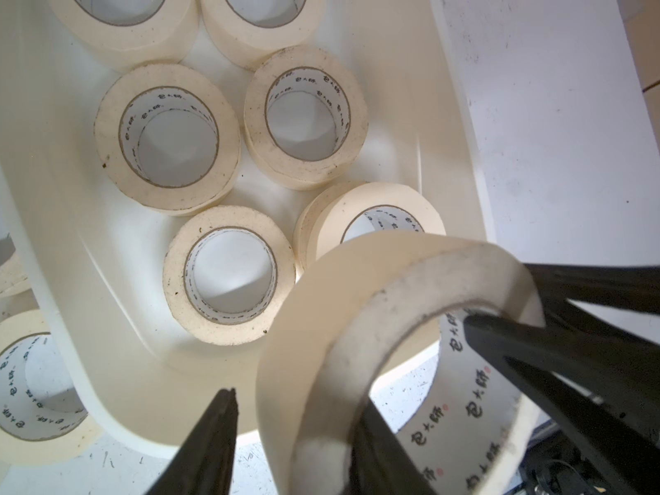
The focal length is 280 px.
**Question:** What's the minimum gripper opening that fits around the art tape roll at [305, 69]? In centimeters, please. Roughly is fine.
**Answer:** 11

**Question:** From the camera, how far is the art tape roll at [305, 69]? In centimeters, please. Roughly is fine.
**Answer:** 25

